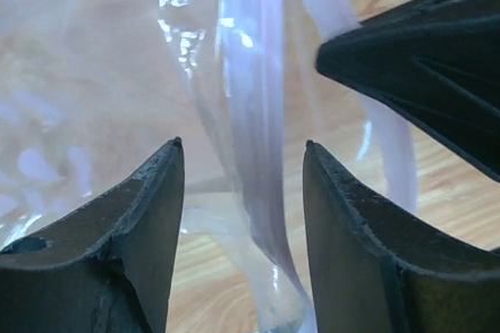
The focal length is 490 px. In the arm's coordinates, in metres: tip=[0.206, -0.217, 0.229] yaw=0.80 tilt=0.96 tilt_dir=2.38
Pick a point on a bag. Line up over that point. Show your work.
Bag: pixel (120, 25)
Going straight down, the gripper lands at: (245, 139)
Error right in the picture ≈ -0.096 m
Error up in the picture ≈ 0.084 m
Picture right, in the arm's axes = (cos(yaw), sin(yaw)) = (cos(0.80), sin(0.80)) = (0.697, 0.717)
Picture up, in the arm's axes = (-sin(yaw), cos(yaw)) = (-0.717, 0.697)
Move = error right * picture right + error up * picture up = -0.096 * (0.697, 0.717) + 0.084 * (-0.717, 0.697) = (-0.127, -0.010) m
Target = tip + move = (0.206, -0.217) + (-0.127, -0.010) = (0.079, -0.227) m
Distance to move = sqrt((-0.127)^2 + (-0.010)^2) = 0.127 m
Lined up already (within 0.02 m)? 0.127 >= 0.02, so no
